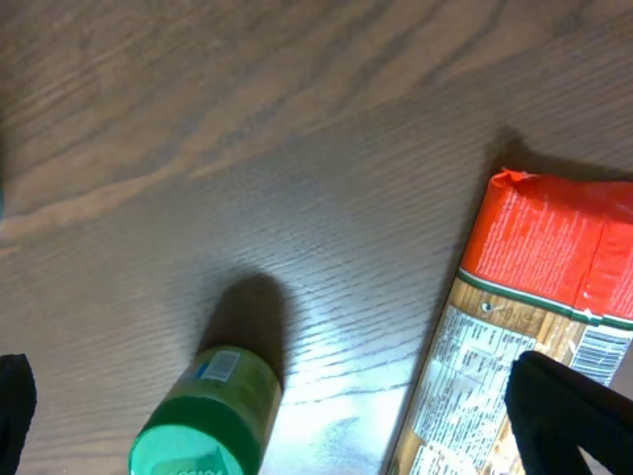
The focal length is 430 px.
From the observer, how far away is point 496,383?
0.229 metres

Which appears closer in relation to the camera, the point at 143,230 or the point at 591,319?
the point at 591,319

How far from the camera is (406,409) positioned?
0.277 meters

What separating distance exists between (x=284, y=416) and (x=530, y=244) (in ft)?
0.617

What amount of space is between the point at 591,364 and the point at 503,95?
0.459 ft

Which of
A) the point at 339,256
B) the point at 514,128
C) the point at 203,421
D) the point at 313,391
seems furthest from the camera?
the point at 313,391

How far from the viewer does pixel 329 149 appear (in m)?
0.243

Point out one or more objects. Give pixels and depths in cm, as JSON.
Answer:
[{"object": "jar", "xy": [210, 422], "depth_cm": 20.8}, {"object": "pasta packet", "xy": [542, 317], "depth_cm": 21.8}]

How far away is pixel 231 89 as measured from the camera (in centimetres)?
24.1

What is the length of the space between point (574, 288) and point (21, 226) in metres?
0.338

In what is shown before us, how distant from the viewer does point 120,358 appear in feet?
0.978

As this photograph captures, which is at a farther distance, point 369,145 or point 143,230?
point 143,230

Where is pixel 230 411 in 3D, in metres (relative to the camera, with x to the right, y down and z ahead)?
(-0.046, 0.091, 0.221)

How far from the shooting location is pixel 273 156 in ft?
0.812

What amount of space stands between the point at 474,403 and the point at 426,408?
28mm

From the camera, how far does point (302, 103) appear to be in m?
0.238

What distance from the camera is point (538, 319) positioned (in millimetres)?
219

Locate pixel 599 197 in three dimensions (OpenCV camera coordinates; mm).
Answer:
(133, -19, 215)
